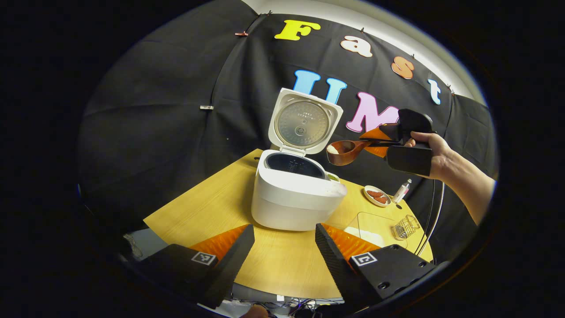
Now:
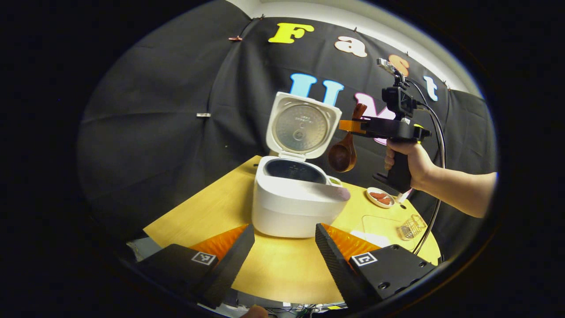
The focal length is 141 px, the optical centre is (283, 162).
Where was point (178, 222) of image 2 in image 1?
[178, 213]
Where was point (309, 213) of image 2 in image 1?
[307, 207]
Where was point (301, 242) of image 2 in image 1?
[299, 235]
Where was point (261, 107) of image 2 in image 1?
[264, 102]
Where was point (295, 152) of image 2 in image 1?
[296, 147]
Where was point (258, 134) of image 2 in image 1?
[259, 128]
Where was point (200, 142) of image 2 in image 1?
[202, 135]
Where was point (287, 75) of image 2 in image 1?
[291, 72]
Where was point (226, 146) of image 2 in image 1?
[227, 139]
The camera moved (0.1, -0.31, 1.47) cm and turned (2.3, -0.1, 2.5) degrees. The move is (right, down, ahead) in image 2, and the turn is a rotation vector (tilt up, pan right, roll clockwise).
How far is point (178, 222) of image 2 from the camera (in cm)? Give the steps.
In image 1: (178, 213)
Lens distortion: too large to triangulate
Depth ≈ 26.6 cm
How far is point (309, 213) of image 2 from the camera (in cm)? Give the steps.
In image 1: (307, 207)
Lens distortion: too large to triangulate
Depth ≈ 27.6 cm
